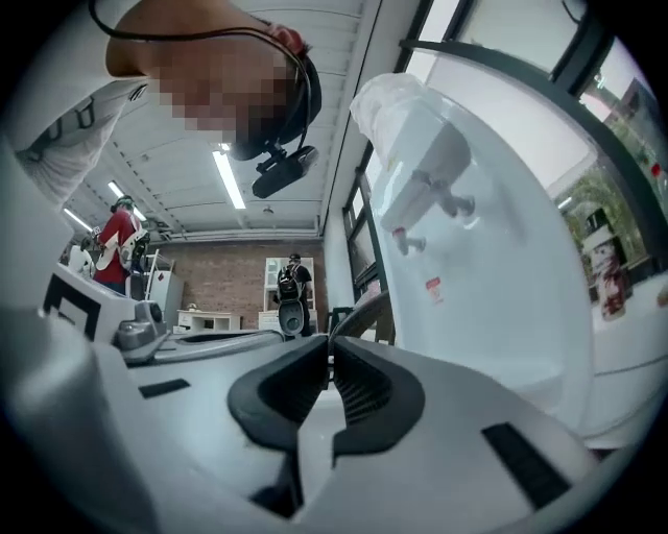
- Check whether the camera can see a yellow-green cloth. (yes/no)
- no
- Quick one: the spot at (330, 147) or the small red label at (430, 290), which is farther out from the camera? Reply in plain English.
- As for the small red label at (430, 290) and the spot at (330, 147), the farther away is the spot at (330, 147).
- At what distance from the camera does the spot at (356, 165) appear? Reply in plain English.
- The distance between the lens and the spot at (356, 165) is 2.06 meters.
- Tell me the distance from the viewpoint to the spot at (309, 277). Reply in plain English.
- The spot at (309, 277) is at a depth of 2.27 meters.
